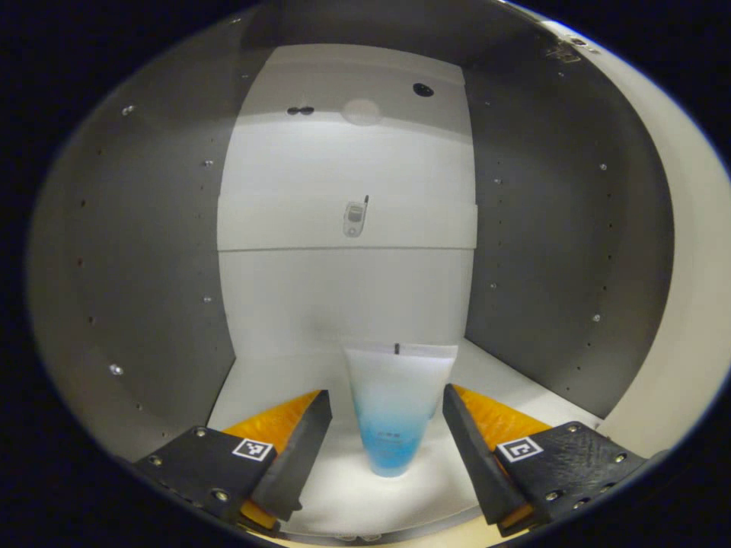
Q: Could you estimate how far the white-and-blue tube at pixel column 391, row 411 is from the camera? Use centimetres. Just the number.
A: 10
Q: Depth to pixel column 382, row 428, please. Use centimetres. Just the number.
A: 11
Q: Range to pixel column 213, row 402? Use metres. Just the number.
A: 0.19
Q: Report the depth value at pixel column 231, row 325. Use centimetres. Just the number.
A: 29
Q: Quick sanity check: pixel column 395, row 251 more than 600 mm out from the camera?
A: no
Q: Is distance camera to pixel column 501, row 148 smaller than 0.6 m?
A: yes
